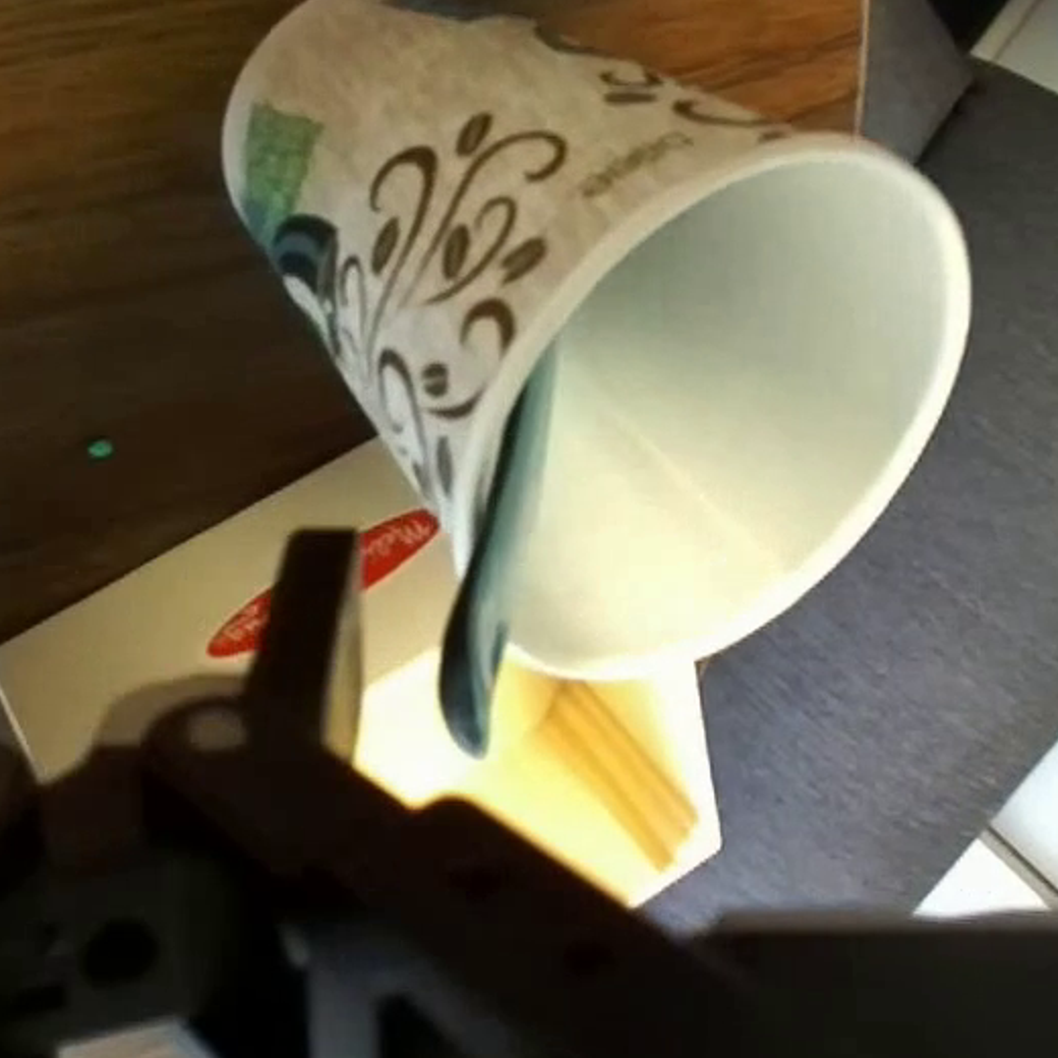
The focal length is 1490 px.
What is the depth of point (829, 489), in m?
0.24
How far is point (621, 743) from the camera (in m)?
0.39
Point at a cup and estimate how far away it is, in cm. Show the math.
Pixel: (515, 202)
Edge pixels: (370, 416), (818, 134)
Span in pixels = √((818 - 370)² + (416 - 134)²) = 529 px
Physical span ≈ 7.4 cm
Distance from the camera = focal length × physical span / span in pixels = 1490 × 7.4 / 529 = 20.8 cm
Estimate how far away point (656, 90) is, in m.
0.21
